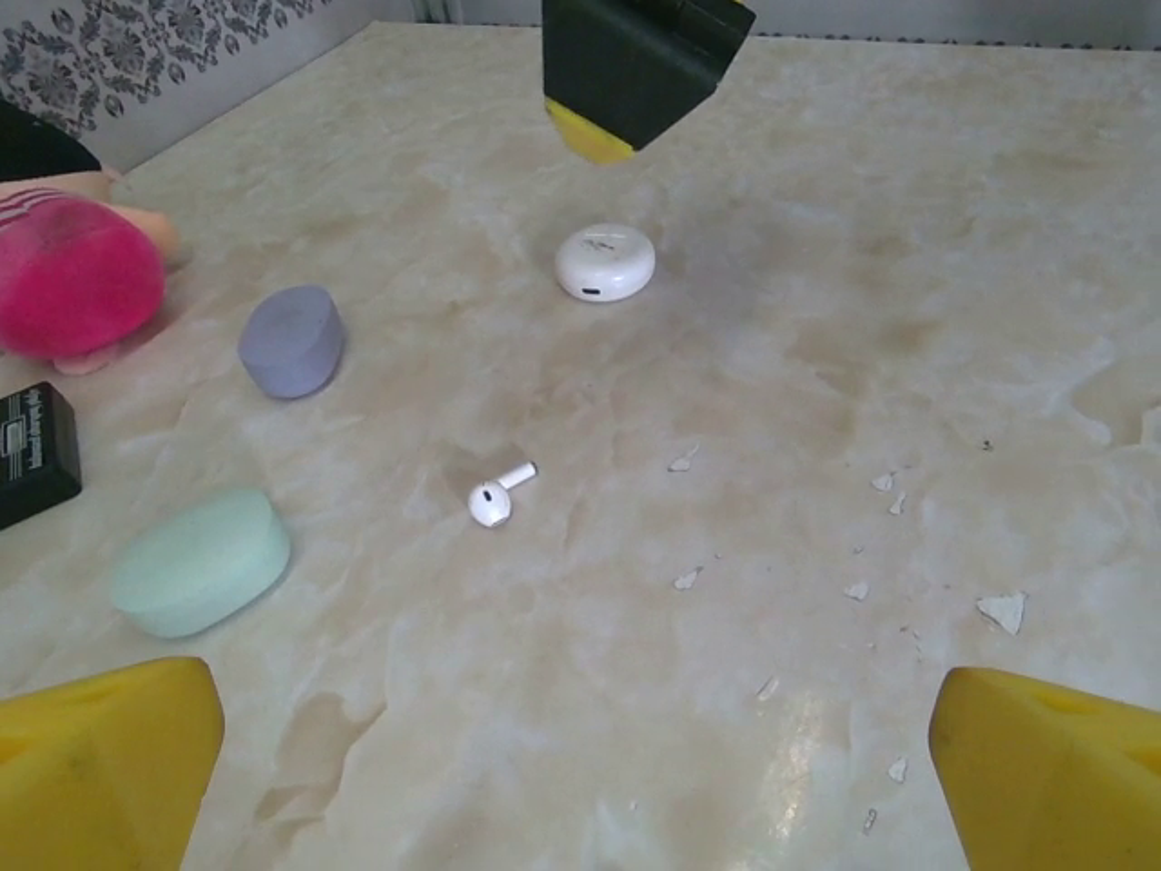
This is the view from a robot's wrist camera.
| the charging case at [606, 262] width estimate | 4.8 cm |
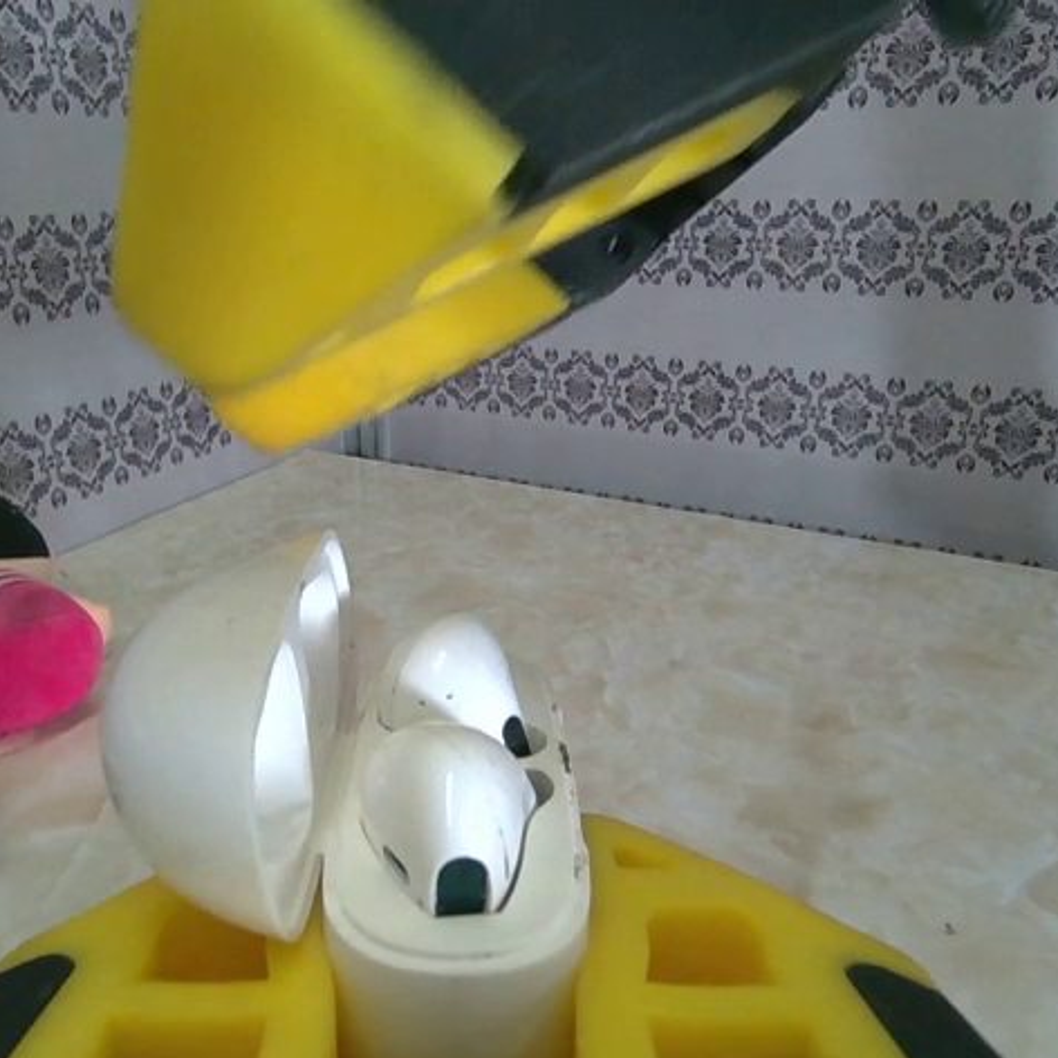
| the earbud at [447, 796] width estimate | 1.3 cm |
